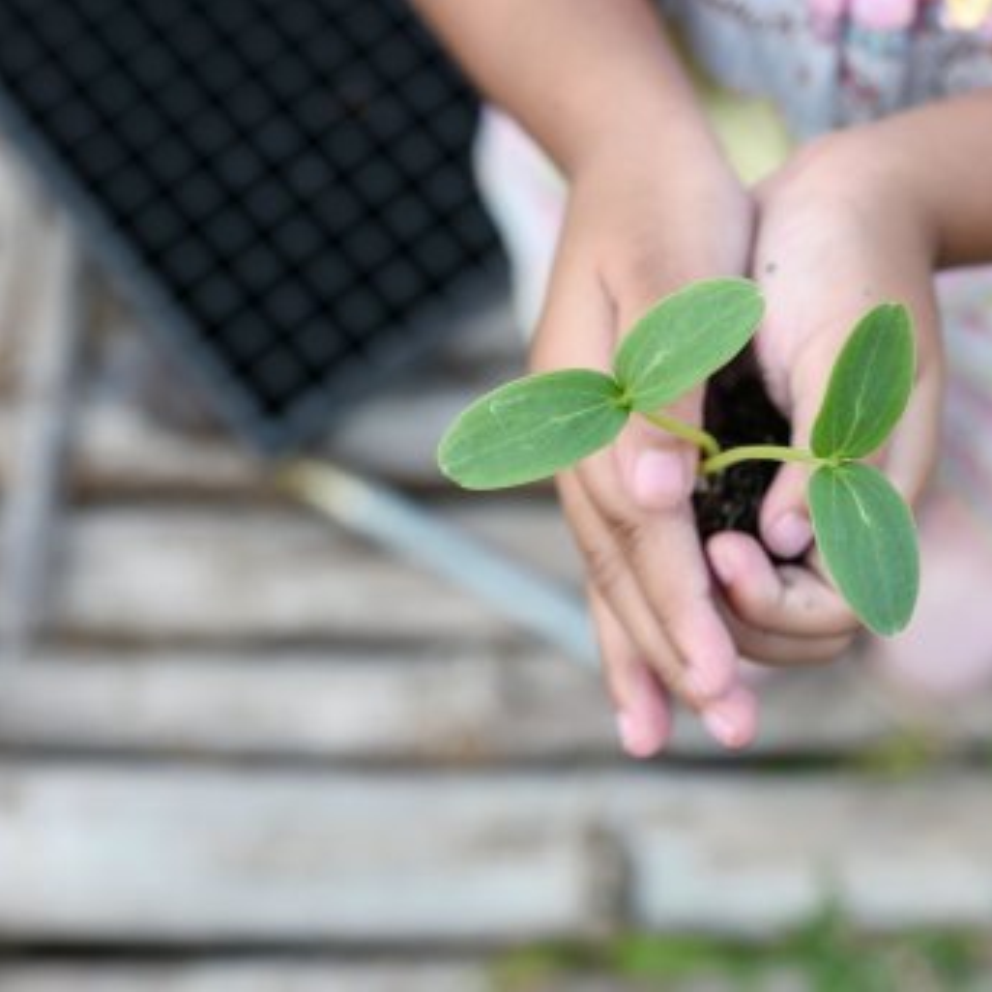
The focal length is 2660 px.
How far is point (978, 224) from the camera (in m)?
0.601
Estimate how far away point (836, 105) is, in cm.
67.0
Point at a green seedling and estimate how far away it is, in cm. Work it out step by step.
Location: (688, 361)
Opposite edges: (485, 395), (903, 500)
Apparent span = sqrt((903 - 485)^2 + (500 - 395)^2) = 431 px
Real span ≈ 8.2 cm
Distance from the camera = focal length * real span / apparent span = 2660 * 8.2 / 431 = 50.6 cm
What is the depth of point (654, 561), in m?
0.551
